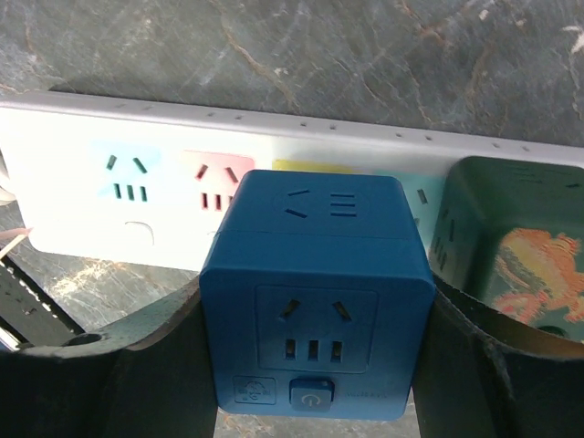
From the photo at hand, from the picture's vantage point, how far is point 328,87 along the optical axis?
0.592 ft

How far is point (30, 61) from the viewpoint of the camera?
199mm

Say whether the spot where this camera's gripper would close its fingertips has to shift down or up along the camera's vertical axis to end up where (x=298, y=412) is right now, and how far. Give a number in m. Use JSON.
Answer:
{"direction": "down", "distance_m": 0.041}

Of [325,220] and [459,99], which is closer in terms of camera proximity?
[325,220]

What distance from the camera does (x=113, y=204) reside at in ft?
0.634

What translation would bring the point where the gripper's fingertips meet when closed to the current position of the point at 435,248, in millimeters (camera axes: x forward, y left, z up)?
(11, -50, 5)

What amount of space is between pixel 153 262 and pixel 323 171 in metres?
0.101

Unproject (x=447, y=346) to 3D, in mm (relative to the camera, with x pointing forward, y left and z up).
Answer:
(88, -36, -29)

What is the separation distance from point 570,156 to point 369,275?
0.413 feet

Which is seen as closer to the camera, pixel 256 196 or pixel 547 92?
pixel 256 196

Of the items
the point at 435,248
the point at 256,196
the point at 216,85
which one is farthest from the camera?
the point at 216,85

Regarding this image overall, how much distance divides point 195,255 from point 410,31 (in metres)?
0.143

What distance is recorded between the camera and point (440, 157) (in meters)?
0.158

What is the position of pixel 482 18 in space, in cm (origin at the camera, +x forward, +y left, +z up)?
(15.7, -7.9, 8.3)

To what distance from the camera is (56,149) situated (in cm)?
18.4

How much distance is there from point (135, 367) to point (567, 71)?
19.3 cm

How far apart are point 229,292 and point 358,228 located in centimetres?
3.9

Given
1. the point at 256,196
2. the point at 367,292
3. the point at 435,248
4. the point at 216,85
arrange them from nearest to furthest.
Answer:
the point at 367,292
the point at 256,196
the point at 435,248
the point at 216,85

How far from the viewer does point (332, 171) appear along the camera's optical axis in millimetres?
167

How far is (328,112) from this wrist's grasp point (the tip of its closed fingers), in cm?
7.7

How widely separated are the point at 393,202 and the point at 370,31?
0.087 m

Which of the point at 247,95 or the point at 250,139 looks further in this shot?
the point at 247,95

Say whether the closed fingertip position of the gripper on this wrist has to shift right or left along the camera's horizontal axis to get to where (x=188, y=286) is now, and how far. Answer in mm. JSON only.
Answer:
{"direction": "left", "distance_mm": 39}

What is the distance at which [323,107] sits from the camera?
0.607ft

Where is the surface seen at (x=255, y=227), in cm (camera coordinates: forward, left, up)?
(11.2, 1.0, -0.2)

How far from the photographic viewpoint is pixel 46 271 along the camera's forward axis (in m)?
0.263

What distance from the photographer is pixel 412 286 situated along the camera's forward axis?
9.5cm
